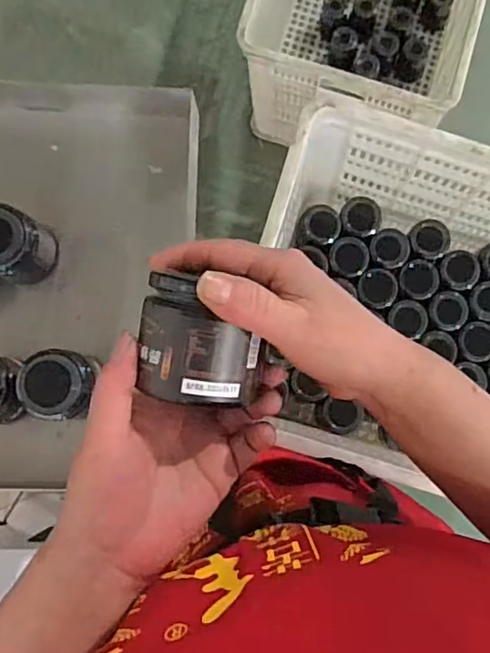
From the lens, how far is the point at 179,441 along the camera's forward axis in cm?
33.6

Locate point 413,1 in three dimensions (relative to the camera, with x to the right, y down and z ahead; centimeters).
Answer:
(39.0, -72.8, 127.9)

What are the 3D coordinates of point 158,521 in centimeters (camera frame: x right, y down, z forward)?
(-4.3, 10.3, 30.7)

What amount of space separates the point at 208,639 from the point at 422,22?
55.29 inches

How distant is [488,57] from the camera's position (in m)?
1.82

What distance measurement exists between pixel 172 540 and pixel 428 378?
16.4cm

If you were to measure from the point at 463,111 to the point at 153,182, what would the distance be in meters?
1.65

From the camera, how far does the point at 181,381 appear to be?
29.0 centimetres

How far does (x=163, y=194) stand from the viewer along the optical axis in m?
0.63

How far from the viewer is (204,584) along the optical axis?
0.931ft

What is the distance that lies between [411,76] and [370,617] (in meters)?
1.32

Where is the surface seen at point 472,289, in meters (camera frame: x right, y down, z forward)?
(0.369, -0.058, 0.883)

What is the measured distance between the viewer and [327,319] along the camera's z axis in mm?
295

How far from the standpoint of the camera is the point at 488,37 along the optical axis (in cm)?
181.3

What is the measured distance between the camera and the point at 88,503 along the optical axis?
0.29 metres

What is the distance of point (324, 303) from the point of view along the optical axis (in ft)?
0.97

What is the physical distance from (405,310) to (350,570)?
2.203 feet

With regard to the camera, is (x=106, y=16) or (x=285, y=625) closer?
(x=285, y=625)

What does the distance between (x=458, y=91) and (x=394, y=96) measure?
117mm

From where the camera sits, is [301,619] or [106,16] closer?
[301,619]
